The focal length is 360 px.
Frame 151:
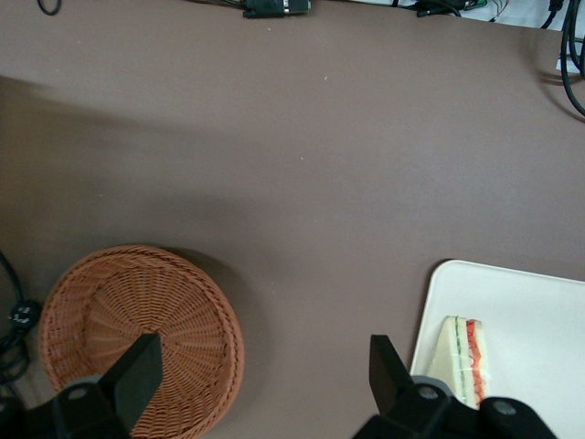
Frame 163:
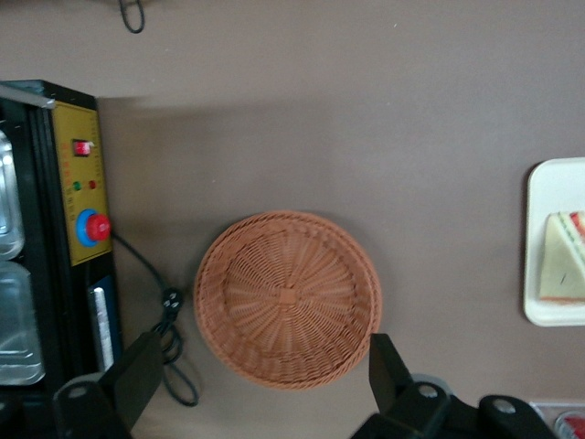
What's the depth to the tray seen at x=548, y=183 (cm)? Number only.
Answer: 53.9
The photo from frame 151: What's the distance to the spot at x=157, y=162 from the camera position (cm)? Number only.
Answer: 50.9
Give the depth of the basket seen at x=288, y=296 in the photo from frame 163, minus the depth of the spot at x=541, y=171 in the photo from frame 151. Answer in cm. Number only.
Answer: 11.5
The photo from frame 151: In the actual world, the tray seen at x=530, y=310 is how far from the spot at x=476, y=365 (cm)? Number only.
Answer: 11.8
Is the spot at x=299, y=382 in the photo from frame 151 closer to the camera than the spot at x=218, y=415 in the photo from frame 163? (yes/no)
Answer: Yes.
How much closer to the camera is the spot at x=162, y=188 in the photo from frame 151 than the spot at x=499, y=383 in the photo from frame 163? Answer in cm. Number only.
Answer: 8.8
